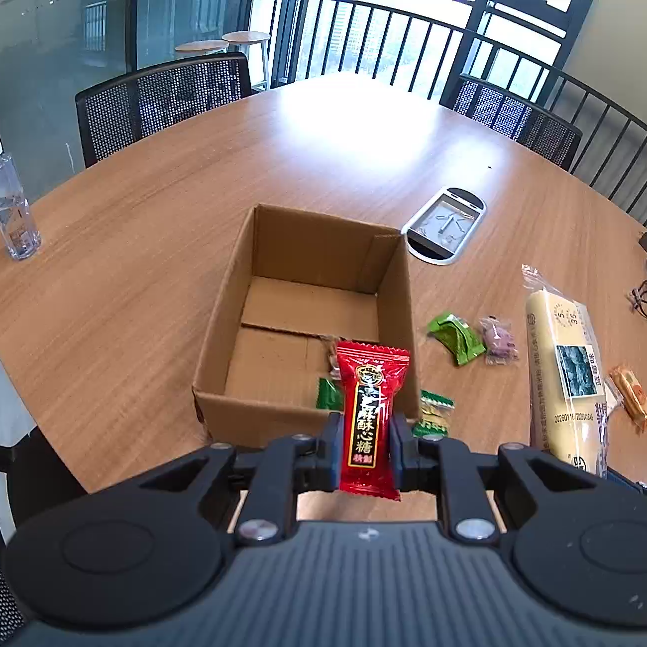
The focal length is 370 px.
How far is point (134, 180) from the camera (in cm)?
48.7
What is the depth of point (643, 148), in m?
1.23
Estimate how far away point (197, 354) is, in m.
0.35
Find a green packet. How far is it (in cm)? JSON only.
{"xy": [464, 342], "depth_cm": 40.7}
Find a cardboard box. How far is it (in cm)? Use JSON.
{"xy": [303, 274], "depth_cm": 41.0}
